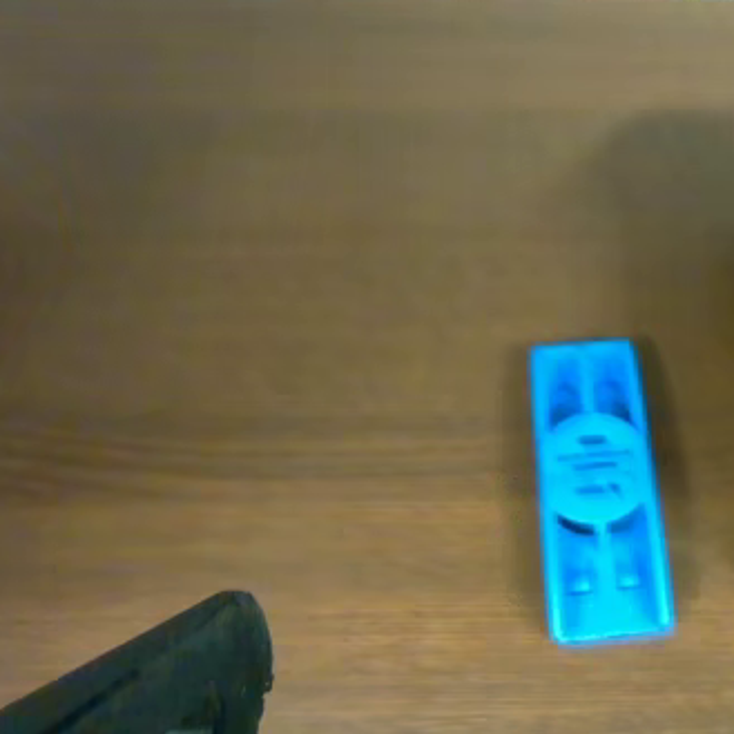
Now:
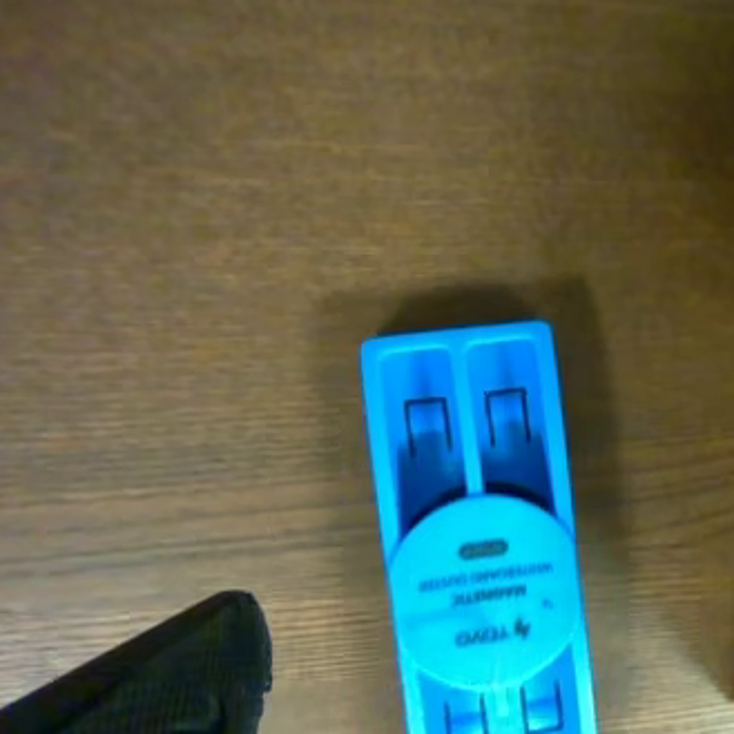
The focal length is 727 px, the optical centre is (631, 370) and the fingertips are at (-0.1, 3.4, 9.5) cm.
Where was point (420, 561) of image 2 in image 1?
[557, 444]
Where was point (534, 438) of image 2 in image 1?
[623, 397]
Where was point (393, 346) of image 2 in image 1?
[547, 349]
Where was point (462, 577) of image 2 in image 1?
[580, 454]
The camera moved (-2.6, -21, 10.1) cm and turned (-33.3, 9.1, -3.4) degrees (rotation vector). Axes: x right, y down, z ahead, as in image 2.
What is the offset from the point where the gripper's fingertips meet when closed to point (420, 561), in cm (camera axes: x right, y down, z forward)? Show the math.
Same point in image 1: (557, 444)
Lens distortion: small
Without the rotation = (557, 444) rotated by (33.3, -9.1, 3.4) degrees = (426, -24)
Shift in y = -24 - 561 = -585 px
Pixels from centre = -24 - 370 = -394 px
Depth = (focal length * move down - pixels from centre * move ahead) / shift = (727 * (-21) - (-394) * 10.1) / (-585) = (-15267 - (-3979.4)) / (-585) = -11287.6 / (-585) = 19.3 cm
Right of the camera = (x - centre x) * depth / focal length = (420 - 631) * 19.3 / 727 = -5.6 cm
Down from the camera = (y - centre y) * depth / focal length = (561 - 370) * 19.3 / 727 = 5.1 cm
From the fingertips = (right, down, depth) - fingertips = (-5.6, 5.1, 19.3) - (-0.1, 3.4, 9.5) = (-5.5, 1.7, 9.8) cm
Between the fingers? no
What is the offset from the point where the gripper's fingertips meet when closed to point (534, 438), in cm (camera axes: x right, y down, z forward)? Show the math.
Same point in image 1: (623, 397)
Lens distortion: small
Without the rotation = (623, 397) rotated by (33.3, -9.1, 3.4) degrees = (504, -79)
Shift in y = -79 - 438 = -517 px
Pixels from centre = -79 - 370 = -449 px
Depth = (focal length * move down - pixels from centre * move ahead) / shift = (727 * (-21) - (-449) * 10.1) / (-517) = (-15267 - (-4534.9)) / (-517) = -10732.1 / (-517) = 20.8 cm
Right of the camera = (x - centre x) * depth / focal length = (534 - 631) * 20.8 / 727 = -2.8 cm
Down from the camera = (y - centre y) * depth / focal length = (438 - 370) * 20.8 / 727 = 1.9 cm
From the fingertips = (right, down, depth) - fingertips = (-2.8, 1.9, 20.8) - (-0.1, 3.4, 9.5) = (-2.7, -1.5, 11.3) cm
Between the fingers? no
